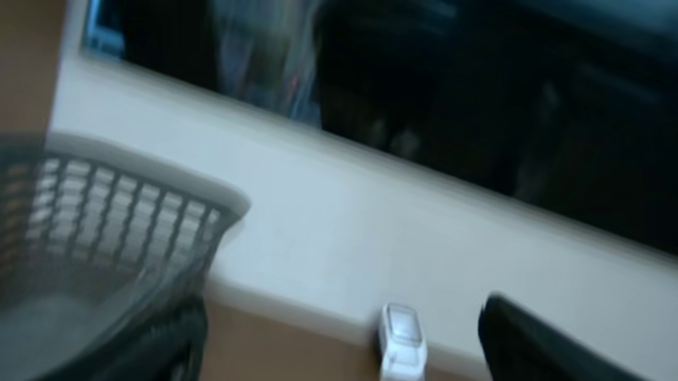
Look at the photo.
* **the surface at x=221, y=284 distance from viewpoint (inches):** 29.9
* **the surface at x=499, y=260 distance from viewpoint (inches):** 30.0
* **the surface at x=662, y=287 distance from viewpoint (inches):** 30.9
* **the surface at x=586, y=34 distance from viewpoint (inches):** 26.0
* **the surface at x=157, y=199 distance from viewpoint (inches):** 19.5
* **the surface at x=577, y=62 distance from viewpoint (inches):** 26.4
